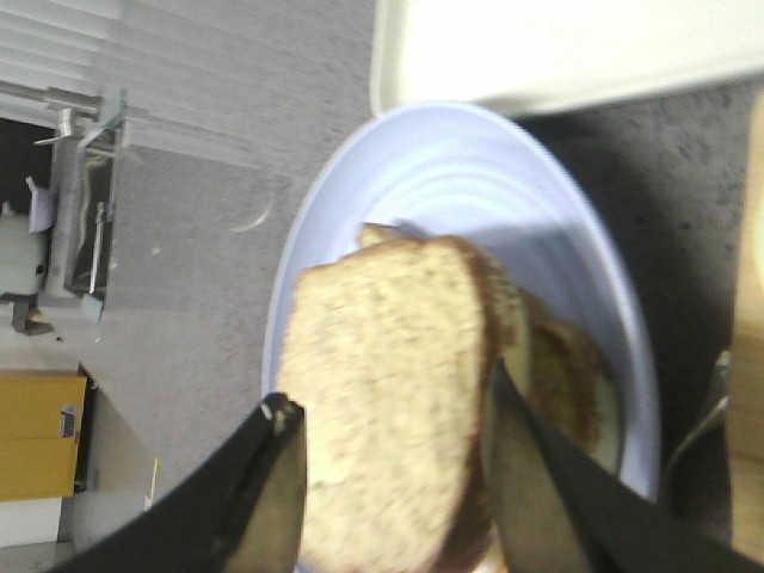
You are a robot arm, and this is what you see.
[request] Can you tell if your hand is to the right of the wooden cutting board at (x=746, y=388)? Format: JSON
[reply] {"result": false}
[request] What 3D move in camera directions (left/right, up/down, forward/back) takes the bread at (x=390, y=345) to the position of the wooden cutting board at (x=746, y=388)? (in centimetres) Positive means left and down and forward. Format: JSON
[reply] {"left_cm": -8.1, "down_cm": 0.5, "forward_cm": -4.0}
